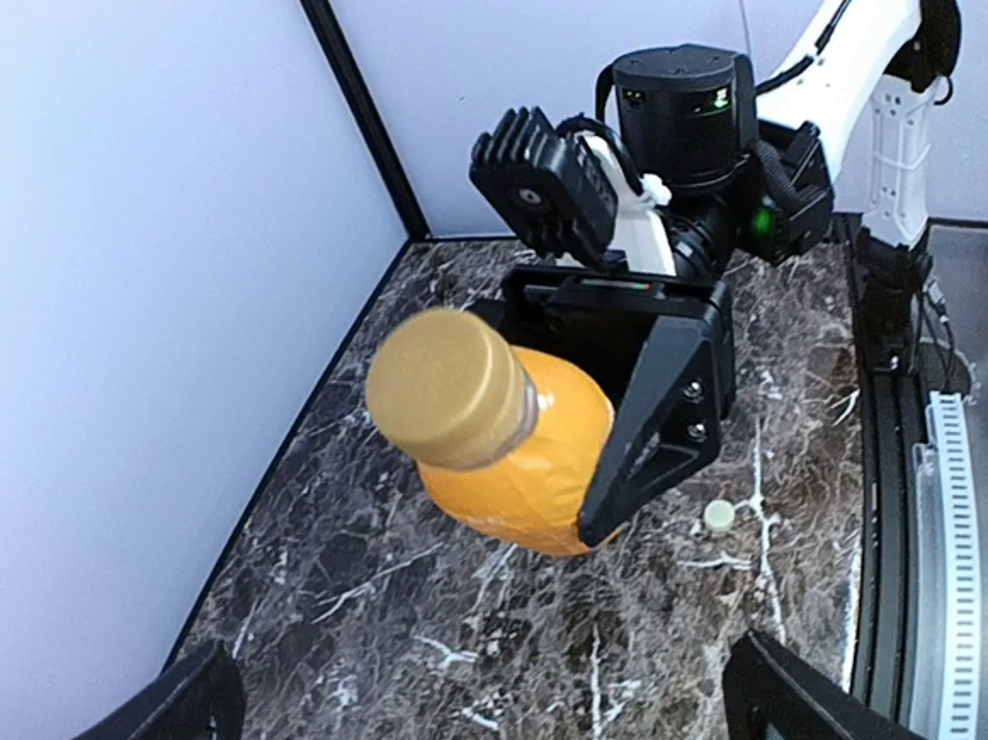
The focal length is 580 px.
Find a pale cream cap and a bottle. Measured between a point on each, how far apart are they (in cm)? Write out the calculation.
Pale cream cap: at (446, 381), depth ≈ 14.7 cm
Bottle: at (504, 424), depth ≈ 14.8 cm
Offset across the image ≈ 1.8 cm
Depth offset = 14.8 − 14.7 = 0.1 cm
Total distance = √(offset across the image² + depth offset²) = √(1.8² + 0.1²) = 1.8 cm
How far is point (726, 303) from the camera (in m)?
0.200
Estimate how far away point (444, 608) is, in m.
0.551
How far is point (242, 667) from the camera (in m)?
0.563
